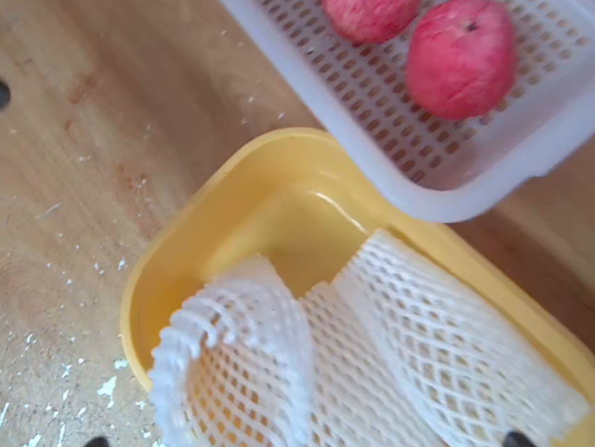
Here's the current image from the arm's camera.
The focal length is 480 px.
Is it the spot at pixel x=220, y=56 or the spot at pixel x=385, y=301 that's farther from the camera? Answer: The spot at pixel x=220, y=56
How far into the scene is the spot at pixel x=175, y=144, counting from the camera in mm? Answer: 361 millimetres
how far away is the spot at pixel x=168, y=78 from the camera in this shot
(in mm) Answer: 377 millimetres
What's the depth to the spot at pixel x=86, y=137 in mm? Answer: 370 millimetres
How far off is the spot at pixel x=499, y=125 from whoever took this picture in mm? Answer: 331 millimetres
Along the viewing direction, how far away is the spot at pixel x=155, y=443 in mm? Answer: 307 millimetres
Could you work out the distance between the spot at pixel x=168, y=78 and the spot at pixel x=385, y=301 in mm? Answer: 238 millimetres
